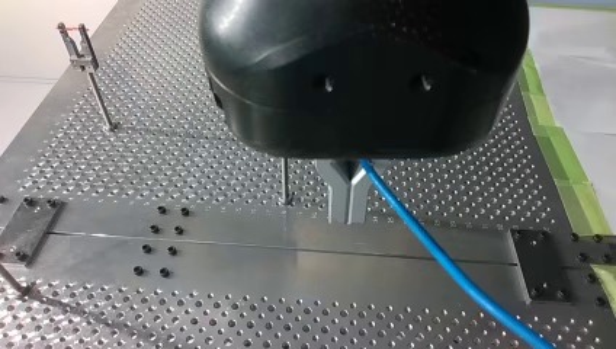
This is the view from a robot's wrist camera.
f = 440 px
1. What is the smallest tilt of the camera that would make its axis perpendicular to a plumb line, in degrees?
about 46°
